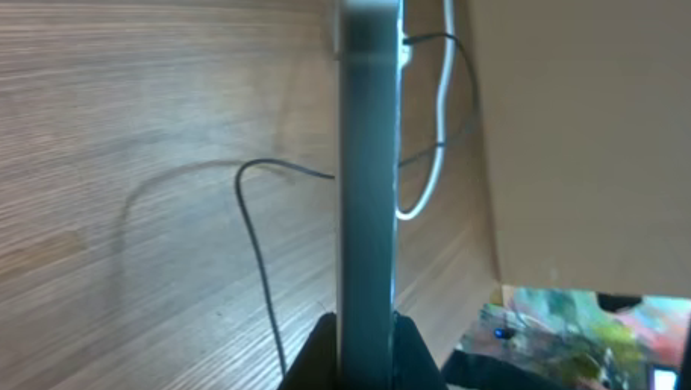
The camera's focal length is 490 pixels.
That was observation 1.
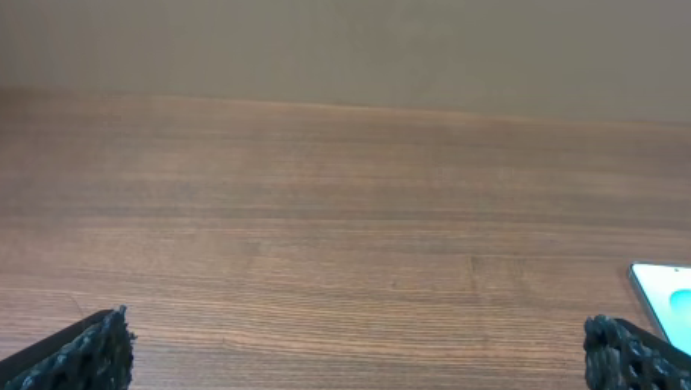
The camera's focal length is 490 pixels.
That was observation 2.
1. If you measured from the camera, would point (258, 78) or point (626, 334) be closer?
Point (626, 334).
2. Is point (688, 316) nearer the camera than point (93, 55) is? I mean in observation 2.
Yes.
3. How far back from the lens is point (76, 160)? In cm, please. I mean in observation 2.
Approx. 50.3 centimetres.
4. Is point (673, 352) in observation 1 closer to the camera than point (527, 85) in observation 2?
No.
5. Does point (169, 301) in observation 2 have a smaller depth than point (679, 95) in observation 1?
Yes.
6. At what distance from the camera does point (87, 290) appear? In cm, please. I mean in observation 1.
Approx. 33.6 centimetres.
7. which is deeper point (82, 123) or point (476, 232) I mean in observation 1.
Point (476, 232).
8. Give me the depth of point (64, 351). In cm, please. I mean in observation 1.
Approx. 32.6 centimetres.
